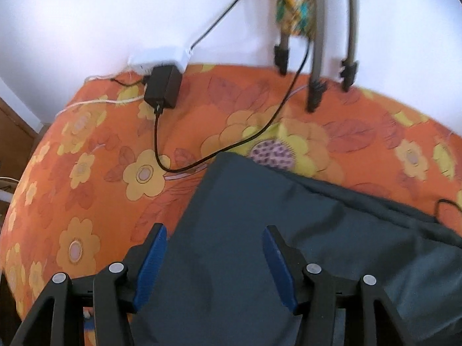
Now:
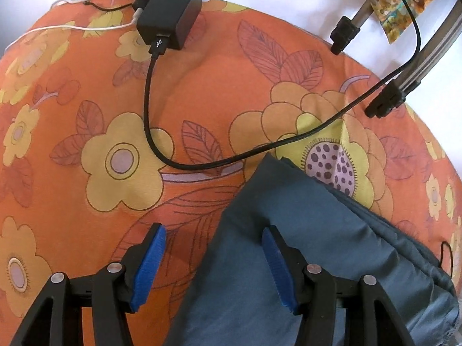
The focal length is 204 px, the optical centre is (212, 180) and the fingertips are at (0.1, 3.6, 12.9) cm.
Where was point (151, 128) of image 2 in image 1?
[159, 155]
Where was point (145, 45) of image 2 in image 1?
[153, 109]
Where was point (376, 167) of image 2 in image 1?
[318, 146]
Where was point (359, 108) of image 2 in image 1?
[299, 109]
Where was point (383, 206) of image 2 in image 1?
[331, 174]
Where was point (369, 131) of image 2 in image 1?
[310, 123]
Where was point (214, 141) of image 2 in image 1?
[192, 155]
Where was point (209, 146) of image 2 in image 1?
[189, 158]
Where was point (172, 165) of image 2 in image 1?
[169, 171]
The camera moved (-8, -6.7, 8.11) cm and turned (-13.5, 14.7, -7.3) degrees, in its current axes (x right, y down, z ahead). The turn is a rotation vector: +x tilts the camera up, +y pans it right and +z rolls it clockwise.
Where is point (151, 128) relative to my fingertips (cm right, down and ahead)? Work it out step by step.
Match in image 1: (159, 155)
Lens distortion: small
With the camera's turn undone = (159, 155) rotated by (13.5, -14.7, 7.3) degrees = (99, 86)
Parallax in x = 99 - 151 = -52 px
Pixels from centre = 99 - 212 = -113 px
Depth = (focal length × move right - pixels from centre × move ahead) / parallax = (204 × (-8) - (-113) × 8.11) / (-52) = (-1632 - (-916.43)) / (-52) = -715.57 / (-52) = 13.8 cm
Right of the camera ≈ -4.4 cm
Down from the camera ≈ -3.8 cm
Offset = (right, down, depth) - fingertips = (-4.4, -3.8, 13.8) - (0.1, 3.6, 12.9) = (-4.5, -7.4, 0.9) cm
Between the fingers? no
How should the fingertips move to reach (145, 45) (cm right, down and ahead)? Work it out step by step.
Match in image 1: (153, 109)
Lens distortion: too large to triangulate
Depth ≈ 16.0 cm
Right of the camera ≈ -6.6 cm
Down from the camera ≈ -13.3 cm
Offset = (right, down, depth) - fingertips = (-6.6, -13.3, 16.0) - (0.1, 3.6, 12.9) = (-6.7, -16.9, 3.1) cm
Between the fingers? no
